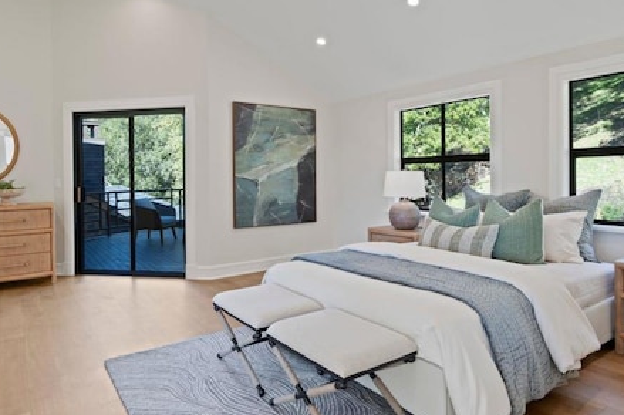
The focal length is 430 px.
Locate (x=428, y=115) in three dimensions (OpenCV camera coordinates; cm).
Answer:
(132, -105, 486)

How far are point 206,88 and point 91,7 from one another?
1693 millimetres

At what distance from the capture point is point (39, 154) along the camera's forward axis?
491cm

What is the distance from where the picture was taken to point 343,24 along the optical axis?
4188 millimetres

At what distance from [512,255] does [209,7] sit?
3.95 metres

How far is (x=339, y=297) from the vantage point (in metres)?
2.51

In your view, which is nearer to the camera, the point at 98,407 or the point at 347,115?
the point at 98,407

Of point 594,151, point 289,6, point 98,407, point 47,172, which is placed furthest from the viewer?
point 47,172

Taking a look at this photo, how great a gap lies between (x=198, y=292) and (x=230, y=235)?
34.1 inches

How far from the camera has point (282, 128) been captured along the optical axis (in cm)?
539

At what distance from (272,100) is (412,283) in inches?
138

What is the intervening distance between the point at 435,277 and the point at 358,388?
757 mm

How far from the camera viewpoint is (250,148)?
16.9ft

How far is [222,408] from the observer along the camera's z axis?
90.3 inches

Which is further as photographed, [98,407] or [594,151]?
[594,151]

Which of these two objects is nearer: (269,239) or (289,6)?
(289,6)

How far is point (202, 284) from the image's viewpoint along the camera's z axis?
4.76 metres

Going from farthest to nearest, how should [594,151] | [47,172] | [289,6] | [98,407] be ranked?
[47,172] → [289,6] → [594,151] → [98,407]

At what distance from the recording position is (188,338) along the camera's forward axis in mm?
3241

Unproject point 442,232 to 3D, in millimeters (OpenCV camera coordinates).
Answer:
(1000, 181, 3349)

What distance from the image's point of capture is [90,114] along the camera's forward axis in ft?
16.5

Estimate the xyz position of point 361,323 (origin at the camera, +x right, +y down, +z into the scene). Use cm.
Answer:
(24, 56, 217)

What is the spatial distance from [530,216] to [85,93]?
15.8ft
